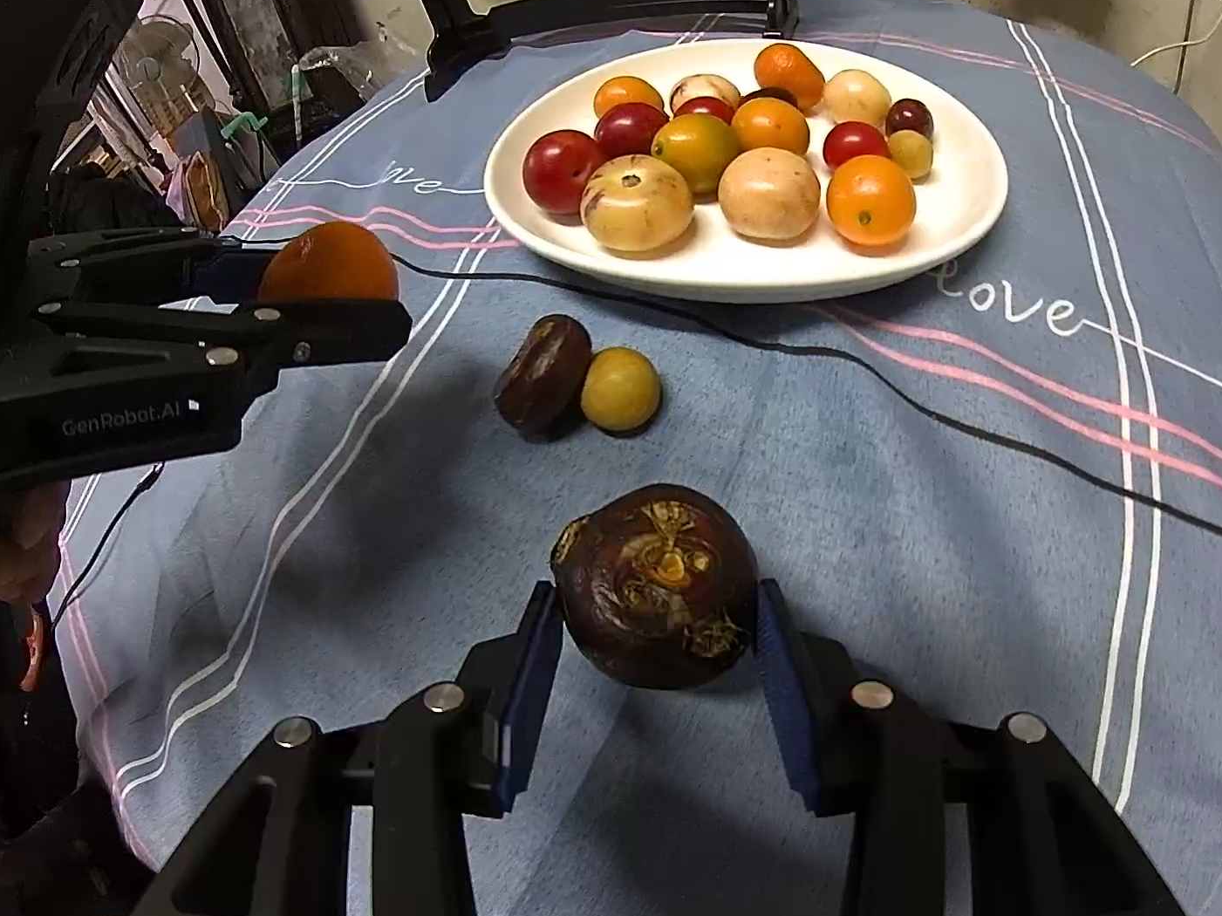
In camera-relative terms, what left/right, up/down and forward/back movement carries the dark brown fruit near (655, 576) to the position of the red tomato near (563, 159)? -> Left 41 millimeters / up 153 millimeters / forward 97 millimeters.
Is the dark brown fruit near (655, 576) too wide to be grasped by fingers that can open only to 20 millimeters? Answer yes or no. -> Yes.
If the dark brown fruit near (655, 576) were slid to the white plate near (708, 276), which way would it move in the image, down or up? -> Up.
With respect to the camera, is the dark brown fruit near (655, 576) moved farther or closer when it's brought to the white plate near (708, 276)? -> Farther.
